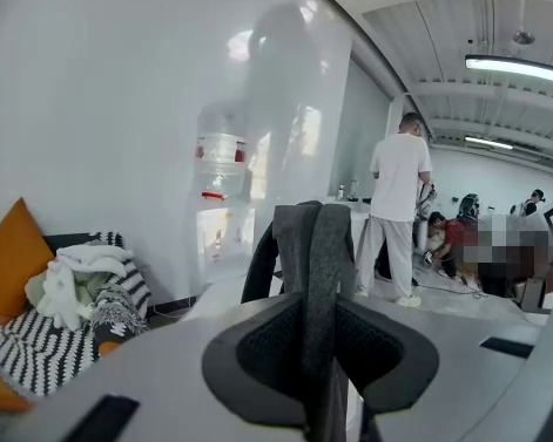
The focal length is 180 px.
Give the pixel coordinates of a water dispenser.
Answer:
(221,178)

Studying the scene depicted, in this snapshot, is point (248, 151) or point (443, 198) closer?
point (248, 151)

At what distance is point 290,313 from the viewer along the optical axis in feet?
0.311

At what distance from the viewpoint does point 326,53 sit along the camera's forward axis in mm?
1118

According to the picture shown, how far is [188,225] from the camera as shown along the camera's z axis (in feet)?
3.458

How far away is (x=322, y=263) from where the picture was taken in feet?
0.336

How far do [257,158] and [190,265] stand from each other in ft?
2.740

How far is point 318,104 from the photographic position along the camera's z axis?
128.7cm

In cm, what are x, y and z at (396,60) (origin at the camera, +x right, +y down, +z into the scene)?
(155.3, -224.1, 152.6)

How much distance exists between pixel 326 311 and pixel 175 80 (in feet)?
3.709

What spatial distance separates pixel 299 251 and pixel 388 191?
1316mm

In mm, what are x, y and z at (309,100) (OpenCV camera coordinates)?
(233, -971, 1222)

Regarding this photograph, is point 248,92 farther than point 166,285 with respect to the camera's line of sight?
No

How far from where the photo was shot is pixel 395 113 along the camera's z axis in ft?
7.817

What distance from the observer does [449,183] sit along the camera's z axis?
3538mm

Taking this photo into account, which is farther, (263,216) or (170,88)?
(263,216)

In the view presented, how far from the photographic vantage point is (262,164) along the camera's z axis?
1206 millimetres

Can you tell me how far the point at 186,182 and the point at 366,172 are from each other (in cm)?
246.2
